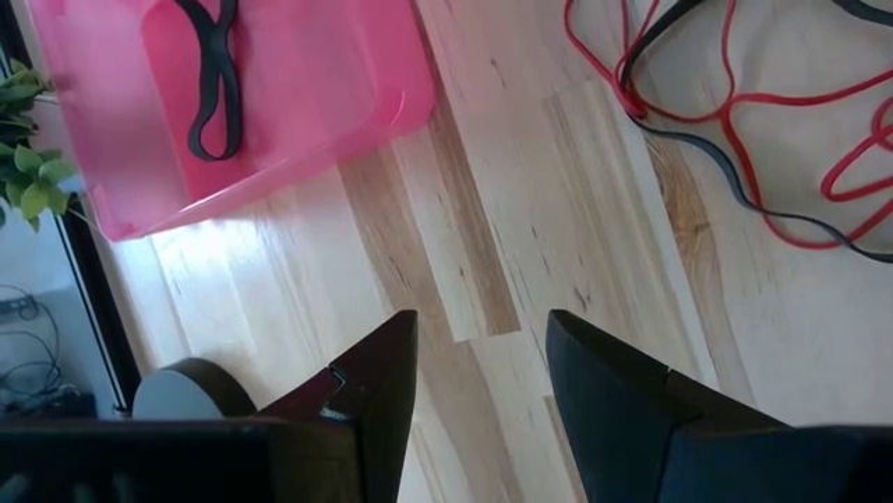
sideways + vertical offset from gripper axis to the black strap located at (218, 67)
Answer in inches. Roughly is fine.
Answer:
Left: 7in and up: 3in.
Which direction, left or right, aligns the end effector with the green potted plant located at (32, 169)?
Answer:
Left.
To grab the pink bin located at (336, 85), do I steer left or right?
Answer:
Left.
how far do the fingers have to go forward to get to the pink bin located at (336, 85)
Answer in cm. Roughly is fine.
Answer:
20cm.
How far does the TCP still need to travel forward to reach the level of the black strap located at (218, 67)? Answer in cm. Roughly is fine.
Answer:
24cm.
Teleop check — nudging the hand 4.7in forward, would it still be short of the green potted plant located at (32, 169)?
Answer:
Yes.
